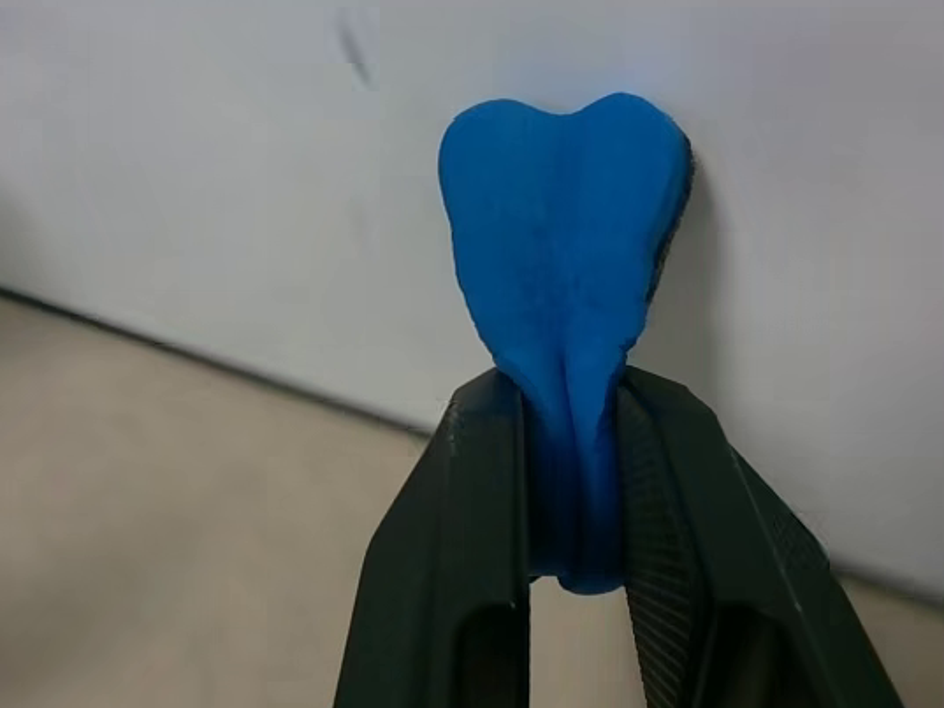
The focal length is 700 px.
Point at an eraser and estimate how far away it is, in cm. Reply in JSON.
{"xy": [566, 246], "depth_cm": 9.9}
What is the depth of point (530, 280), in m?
0.098
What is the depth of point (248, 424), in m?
0.174
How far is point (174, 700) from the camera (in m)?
0.136
